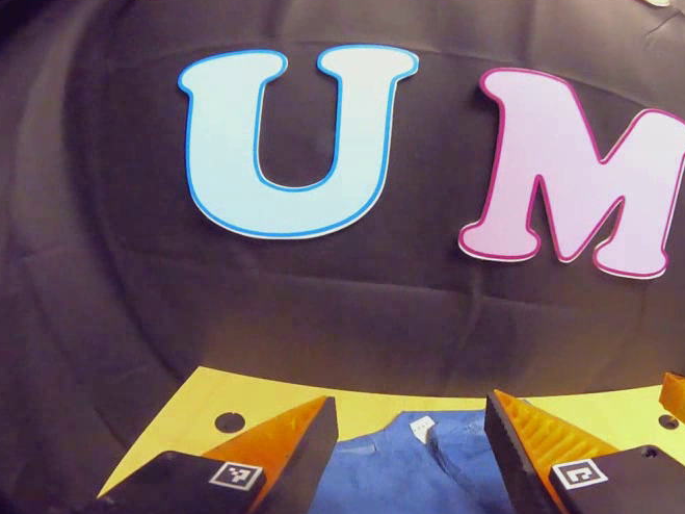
Between point (312, 111) and point (339, 373), the one that lies farther from the camera is point (339, 373).
In the comparison between point (484, 251) and point (252, 342), the closer to the camera is point (484, 251).
Point (664, 303) sits 15.0 inches from the camera.
Point (132, 264) sits 22.6 inches from the camera.
The actual distance between point (334, 306) and point (664, 303) is close to 23.8 inches.
Point (334, 306) sits 20.7 inches from the camera.
The straight-line distance between point (252, 342) and point (132, 264) is 12.0 inches.
Going straight from point (312, 111) to point (339, 373) covers 19.6 inches.
